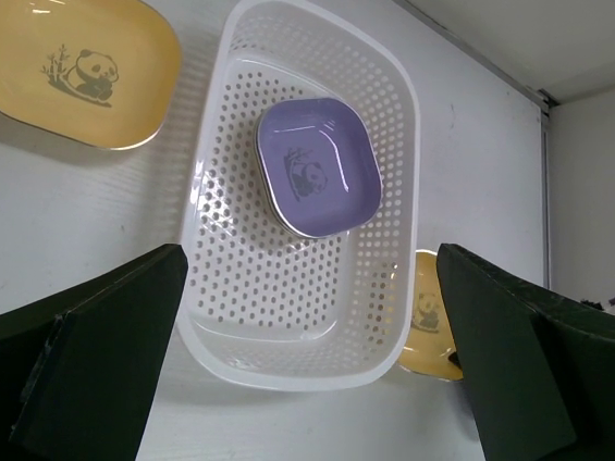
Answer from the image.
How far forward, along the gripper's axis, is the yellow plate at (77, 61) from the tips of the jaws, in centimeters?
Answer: About 24.5 cm
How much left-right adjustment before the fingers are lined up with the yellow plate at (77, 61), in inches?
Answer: Left by 8.2 in
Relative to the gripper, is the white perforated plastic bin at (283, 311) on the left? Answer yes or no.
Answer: Yes
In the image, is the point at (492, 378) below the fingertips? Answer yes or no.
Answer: Yes
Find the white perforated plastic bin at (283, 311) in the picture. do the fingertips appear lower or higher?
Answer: Higher
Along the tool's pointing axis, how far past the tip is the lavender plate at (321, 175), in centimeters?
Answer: About 24.1 cm
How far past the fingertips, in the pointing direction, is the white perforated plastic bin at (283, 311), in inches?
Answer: About 4.3 in
